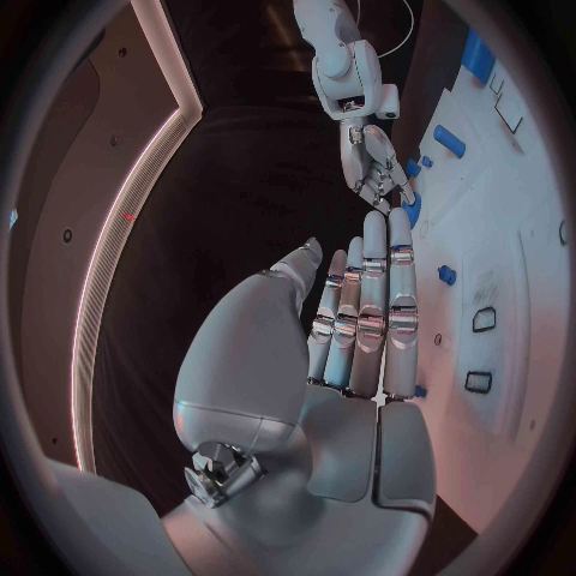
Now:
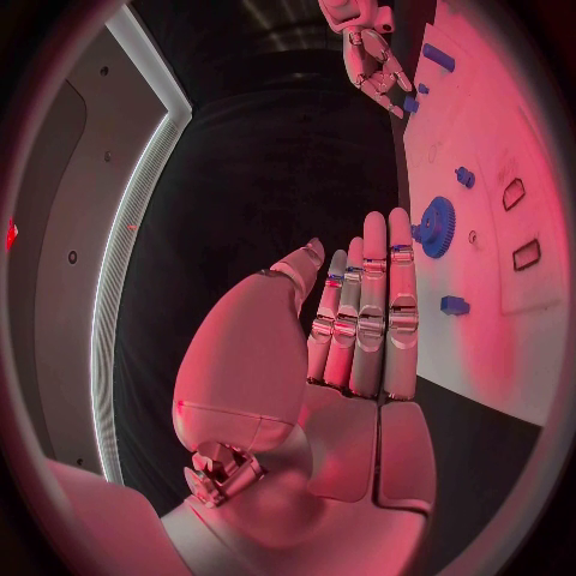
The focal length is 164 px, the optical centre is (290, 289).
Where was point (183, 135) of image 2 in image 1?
[190, 133]
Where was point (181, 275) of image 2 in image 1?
[172, 277]
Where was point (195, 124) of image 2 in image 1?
[204, 125]
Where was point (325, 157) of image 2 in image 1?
[326, 190]
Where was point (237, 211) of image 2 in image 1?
[233, 226]
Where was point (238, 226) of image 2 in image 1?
[232, 241]
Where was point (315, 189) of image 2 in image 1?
[311, 219]
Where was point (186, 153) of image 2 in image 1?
[192, 153]
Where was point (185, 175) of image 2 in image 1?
[187, 176]
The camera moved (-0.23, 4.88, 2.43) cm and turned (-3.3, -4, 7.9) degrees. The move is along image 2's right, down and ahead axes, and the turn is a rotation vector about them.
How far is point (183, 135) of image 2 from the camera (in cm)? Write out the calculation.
Same point in image 1: (190, 133)
Lens distortion: too large to triangulate
Depth ≈ 96.1 cm
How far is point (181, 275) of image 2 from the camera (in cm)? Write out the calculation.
Same point in image 1: (172, 277)
Lens distortion: too large to triangulate
Depth ≈ 74.6 cm
